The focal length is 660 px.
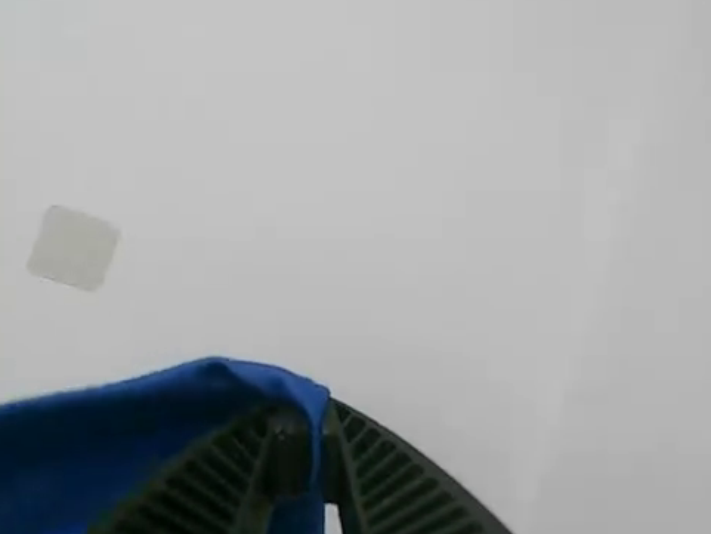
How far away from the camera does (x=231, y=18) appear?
1.892 ft

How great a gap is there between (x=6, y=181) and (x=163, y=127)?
127 mm

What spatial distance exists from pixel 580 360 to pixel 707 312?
0.129 metres

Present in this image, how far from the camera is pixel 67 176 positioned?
54.1cm

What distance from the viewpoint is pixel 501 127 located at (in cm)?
67.9

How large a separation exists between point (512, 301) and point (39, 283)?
1.490 feet

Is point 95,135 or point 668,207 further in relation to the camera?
point 668,207

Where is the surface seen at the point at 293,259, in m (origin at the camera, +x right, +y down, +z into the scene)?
(-0.057, -0.007, 0.614)

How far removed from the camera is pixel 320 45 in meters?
0.606

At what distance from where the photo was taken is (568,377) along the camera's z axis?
0.690 metres

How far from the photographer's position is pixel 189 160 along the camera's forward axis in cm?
57.4

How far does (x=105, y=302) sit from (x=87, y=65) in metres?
0.191

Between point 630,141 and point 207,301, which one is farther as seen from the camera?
point 630,141

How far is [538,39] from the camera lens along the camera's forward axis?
0.681m

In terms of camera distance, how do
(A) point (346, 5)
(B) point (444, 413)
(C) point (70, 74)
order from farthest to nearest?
(B) point (444, 413) > (A) point (346, 5) > (C) point (70, 74)

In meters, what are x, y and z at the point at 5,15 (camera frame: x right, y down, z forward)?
(-0.266, -0.191, 0.516)

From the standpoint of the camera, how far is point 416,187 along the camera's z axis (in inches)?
25.69

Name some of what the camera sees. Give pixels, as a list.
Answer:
- blue shirt (53, 480)
